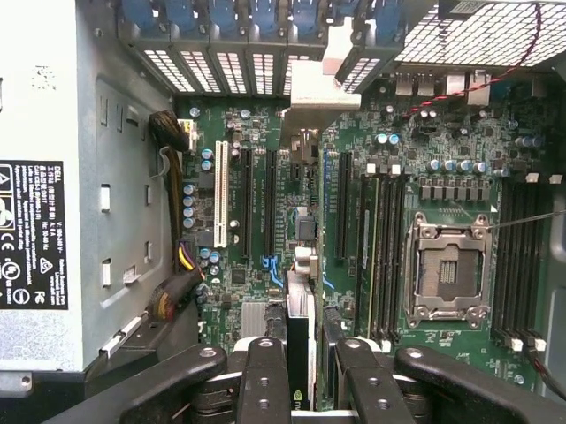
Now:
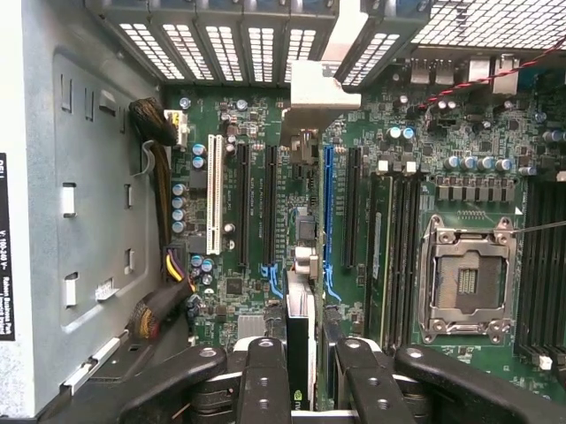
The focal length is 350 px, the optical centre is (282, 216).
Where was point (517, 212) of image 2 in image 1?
[493, 210]
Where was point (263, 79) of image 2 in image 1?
[264, 91]
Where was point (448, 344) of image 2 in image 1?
[431, 328]
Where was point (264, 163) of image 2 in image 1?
[265, 166]
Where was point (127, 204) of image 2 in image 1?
[147, 202]
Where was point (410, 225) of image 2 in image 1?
[396, 221]
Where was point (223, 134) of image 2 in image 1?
[228, 140]
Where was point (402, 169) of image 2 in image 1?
[388, 171]
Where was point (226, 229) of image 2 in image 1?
[232, 225]
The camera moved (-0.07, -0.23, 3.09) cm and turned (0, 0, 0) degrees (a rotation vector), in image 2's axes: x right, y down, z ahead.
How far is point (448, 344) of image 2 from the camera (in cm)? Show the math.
Same point in image 1: (431, 328)
Lens distortion: small
Without the rotation = (431, 328) rotated by (0, 0, 0) degrees = (431, 328)
Shift in x = 431 - 448 = -17 px
Pixels from centre = 431 - 282 = 149 px
Depth = (focal length * move right - pixels from centre * move ahead) / shift = (350 * (-0.07) - 149 * 3.09) / (-17) = (-24.5 - 460.41) / (-17) = -484.91 / (-17) = 28.5 cm
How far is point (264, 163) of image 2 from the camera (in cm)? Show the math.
Same point in image 1: (265, 166)
Lens distortion: small
Without the rotation = (265, 166) rotated by (0, 0, 0) degrees = (265, 166)
Shift in y = 166 - 163 = 3 px, too small to triangulate
Estimated depth ~ 25.5 cm
